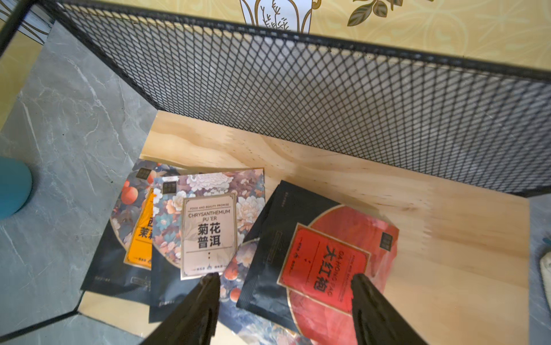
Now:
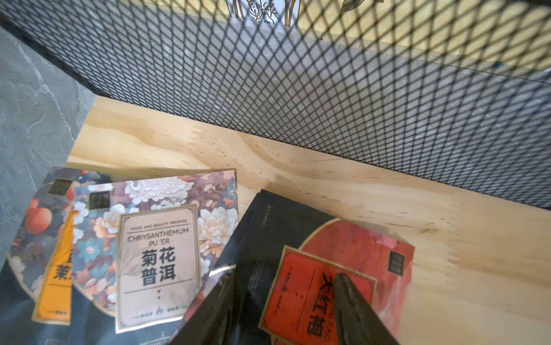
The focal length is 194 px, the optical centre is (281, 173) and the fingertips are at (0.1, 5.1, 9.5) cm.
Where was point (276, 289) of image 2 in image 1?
[290, 255]
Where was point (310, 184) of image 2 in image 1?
[316, 173]
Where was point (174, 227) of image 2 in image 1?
[220, 208]
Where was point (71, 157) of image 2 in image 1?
[142, 154]
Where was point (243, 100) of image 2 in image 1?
[262, 108]
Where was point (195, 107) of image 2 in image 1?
[223, 115]
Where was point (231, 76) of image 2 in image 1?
[251, 88]
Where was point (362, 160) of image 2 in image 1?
[362, 156]
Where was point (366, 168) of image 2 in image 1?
[358, 161]
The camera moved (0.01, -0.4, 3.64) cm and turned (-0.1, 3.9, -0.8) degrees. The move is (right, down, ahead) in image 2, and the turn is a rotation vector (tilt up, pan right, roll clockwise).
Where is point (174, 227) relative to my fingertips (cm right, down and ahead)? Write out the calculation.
In image 1: (220, 208)
Lens distortion: small
Without the rotation = (220, 208) rotated by (0.1, -3.9, 0.8) degrees = (205, 208)
Shift in x = 205 - 174 = 31 px
Pixels from centre = 205 - 281 = -76 px
Depth = (focal length * move right - pixels from centre * move ahead) / shift = (194 * 0.01 - (-76) * 3.64) / 31 = (1.94 - (-276.64)) / 31 = 278.58 / 31 = 9.0 cm
Right of the camera ≈ -5.0 cm
Down from the camera ≈ 2.3 cm
Offset = (right, down, depth) - fingertips = (-5.0, 2.3, 9.0) - (0.1, 5.1, 9.5) = (-5.1, -2.8, -0.5) cm
Between the fingers? no
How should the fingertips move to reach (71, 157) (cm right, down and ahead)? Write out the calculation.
In image 1: (142, 154)
Lens distortion: small
Without the rotation = (142, 154) rotated by (0.1, -3.9, 0.8) degrees = (121, 150)
Shift in x = 121 - 71 = 50 px
Pixels from centre = 121 - 281 = -160 px
Depth = (focal length * move right - pixels from centre * move ahead) / shift = (194 * 0.01 - (-160) * 3.64) / 50 = (1.94 - (-582.4)) / 50 = 584.34 / 50 = 11.7 cm
Right of the camera = (x - centre x) * depth / focal length = (71 - 281) * 11.7 / 194 = -12.7 cm
Down from the camera = (y - centre y) * depth / focal length = (157 - 173) * 11.7 / 194 = -1.0 cm
Offset = (right, down, depth) - fingertips = (-12.7, -1.0, 11.7) - (0.1, 5.1, 9.5) = (-12.8, -6.1, 2.2) cm
Between the fingers? no
